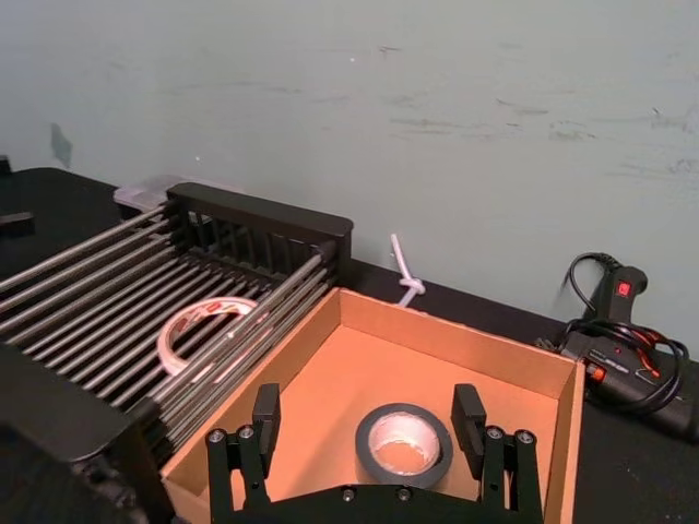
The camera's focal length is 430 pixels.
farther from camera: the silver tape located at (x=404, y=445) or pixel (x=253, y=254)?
Pixel (x=253, y=254)

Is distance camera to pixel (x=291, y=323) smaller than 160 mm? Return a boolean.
False

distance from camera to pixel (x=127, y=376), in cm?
~32.8 cm

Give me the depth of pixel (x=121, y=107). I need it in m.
~0.605 m

